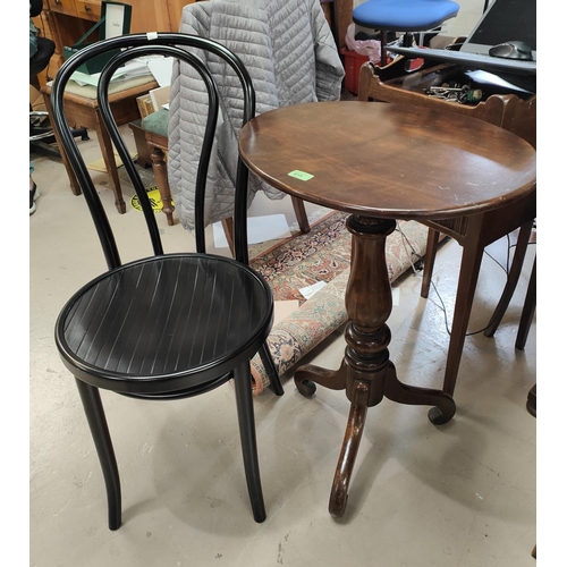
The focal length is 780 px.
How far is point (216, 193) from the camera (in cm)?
200.8
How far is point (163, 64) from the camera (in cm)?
257.0
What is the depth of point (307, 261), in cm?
220.6
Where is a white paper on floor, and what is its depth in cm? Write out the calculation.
Position in the image: (256, 230)
Edge pixels: (214, 237), (288, 226)
Apparent size = √((288 − 214)² + (237 − 226)²) = 75 px
Physical size ≈ 23.2 cm
Distance = focal length × physical size / apparent size = 780 × 23.2 / 75 = 241.3 cm
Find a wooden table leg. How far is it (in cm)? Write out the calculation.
Position in the image: (366, 352)
Edge pixels: (341, 515), (371, 218)
Apparent size = √((371 − 341)² + (515 − 218)²) = 299 px
Physical size ≈ 58.8 cm
Distance = focal length × physical size / apparent size = 780 × 58.8 / 299 = 153.4 cm
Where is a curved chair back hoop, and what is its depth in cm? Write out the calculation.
Position in the image: (115, 62)
Edge pixels: (130, 35), (199, 251)
Apparent size = √((199 − 130)² + (251 − 35)²) = 227 px
Physical size ≈ 43.2 cm
Distance = focal length × physical size / apparent size = 780 × 43.2 / 227 = 148.4 cm
